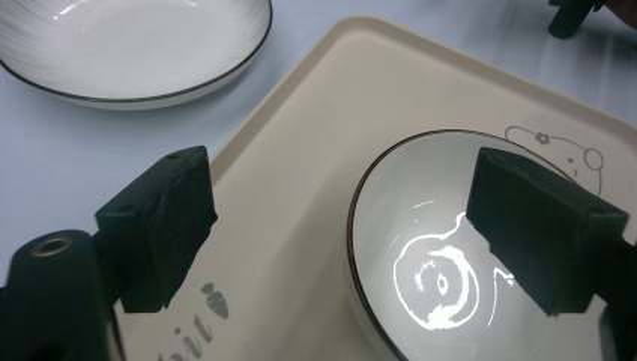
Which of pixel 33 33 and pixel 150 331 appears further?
pixel 33 33

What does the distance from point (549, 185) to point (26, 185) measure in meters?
0.250

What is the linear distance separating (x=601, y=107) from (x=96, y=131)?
0.390 metres

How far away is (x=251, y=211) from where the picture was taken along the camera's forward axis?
7.53 inches

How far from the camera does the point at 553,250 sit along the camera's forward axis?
7.4 centimetres

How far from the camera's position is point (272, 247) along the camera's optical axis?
0.181 metres

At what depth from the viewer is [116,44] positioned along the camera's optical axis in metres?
0.247

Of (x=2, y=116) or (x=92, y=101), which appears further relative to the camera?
(x=2, y=116)

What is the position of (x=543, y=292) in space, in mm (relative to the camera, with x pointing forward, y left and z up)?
(77, -54, -27)

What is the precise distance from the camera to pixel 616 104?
0.277 metres

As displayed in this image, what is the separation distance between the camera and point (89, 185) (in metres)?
0.192

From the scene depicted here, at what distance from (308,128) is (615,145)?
0.238 meters

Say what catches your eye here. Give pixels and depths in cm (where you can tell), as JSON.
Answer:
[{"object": "bowl", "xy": [421, 248]}, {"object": "plate", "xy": [128, 45], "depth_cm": 24.8}, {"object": "tray", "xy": [301, 136], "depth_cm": 22.3}]

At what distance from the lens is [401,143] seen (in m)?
0.147

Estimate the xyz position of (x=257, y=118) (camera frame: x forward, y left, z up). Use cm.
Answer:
(21.6, 4.0, 4.1)

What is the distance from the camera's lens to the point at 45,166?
0.640 feet

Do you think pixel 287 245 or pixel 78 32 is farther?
pixel 78 32

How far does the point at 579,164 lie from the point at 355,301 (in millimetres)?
222
